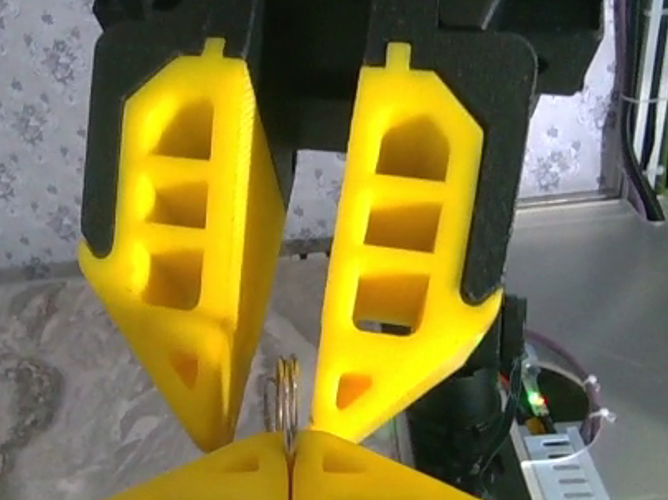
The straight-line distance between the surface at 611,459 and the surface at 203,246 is 17.3 inches.
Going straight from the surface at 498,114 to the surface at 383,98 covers 0.7 inches.
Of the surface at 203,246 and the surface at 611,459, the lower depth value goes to the surface at 203,246.
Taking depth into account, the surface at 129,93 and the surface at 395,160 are 1.8 inches apart.
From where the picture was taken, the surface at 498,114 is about 3.9 inches away.
